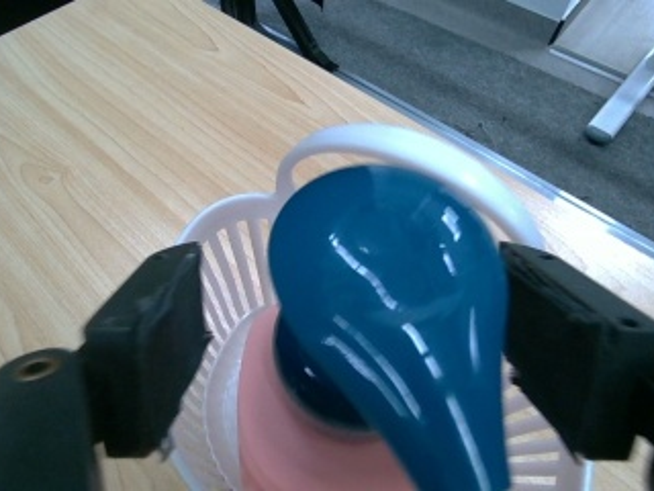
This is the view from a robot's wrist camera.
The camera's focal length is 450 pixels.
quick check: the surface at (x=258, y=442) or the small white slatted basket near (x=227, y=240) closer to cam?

surface at (x=258, y=442)

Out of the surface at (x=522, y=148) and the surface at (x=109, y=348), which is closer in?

surface at (x=109, y=348)

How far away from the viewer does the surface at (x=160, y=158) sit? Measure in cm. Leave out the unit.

29.0

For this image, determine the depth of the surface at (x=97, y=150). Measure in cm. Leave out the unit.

29.3

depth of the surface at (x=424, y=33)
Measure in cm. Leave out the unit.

135.1

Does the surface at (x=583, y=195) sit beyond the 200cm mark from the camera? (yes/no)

No.

